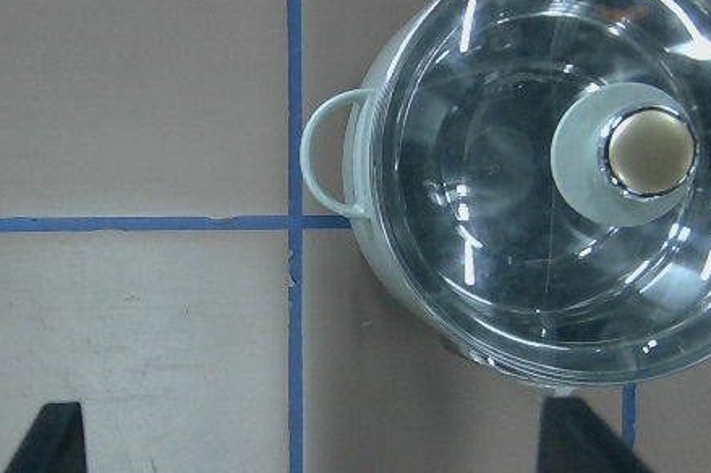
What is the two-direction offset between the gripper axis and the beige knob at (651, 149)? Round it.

Move the gripper 0.16 m right and 0.04 m up.

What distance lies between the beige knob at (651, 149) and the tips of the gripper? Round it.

That's about 0.25 m.

